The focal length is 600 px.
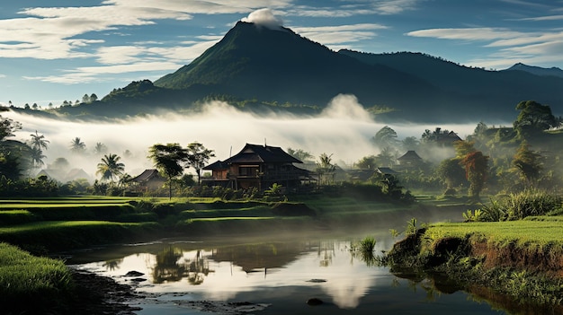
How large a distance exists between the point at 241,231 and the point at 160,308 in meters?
34.0

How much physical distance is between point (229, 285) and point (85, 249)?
19.2 m

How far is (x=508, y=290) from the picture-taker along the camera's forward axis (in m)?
24.1

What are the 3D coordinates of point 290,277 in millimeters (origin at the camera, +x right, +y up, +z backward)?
(483, -6167, -30750)

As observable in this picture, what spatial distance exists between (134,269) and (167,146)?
4513 centimetres

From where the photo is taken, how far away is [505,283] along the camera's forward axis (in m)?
24.7

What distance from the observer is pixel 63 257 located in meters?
38.8

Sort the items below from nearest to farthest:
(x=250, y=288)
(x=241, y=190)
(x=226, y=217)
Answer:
(x=250, y=288)
(x=226, y=217)
(x=241, y=190)

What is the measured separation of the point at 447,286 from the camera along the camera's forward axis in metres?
26.5

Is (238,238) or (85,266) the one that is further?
(238,238)

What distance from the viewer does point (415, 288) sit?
87.2 ft

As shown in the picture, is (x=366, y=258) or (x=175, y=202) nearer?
(x=366, y=258)

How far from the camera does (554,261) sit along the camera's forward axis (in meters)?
22.7

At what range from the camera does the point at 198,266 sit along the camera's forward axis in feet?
116

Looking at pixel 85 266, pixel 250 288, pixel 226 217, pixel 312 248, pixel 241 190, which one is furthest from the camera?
pixel 241 190

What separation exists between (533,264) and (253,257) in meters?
19.9

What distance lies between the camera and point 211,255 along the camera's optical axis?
41250 millimetres

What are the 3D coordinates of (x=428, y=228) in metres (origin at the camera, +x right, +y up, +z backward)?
(8.30, -4.01, -33.94)

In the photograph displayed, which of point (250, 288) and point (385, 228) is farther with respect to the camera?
point (385, 228)

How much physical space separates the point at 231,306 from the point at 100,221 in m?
31.1

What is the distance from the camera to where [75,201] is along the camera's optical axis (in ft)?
220

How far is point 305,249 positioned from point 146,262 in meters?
12.1

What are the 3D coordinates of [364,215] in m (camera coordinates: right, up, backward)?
(10.11, -7.11, -73.06)
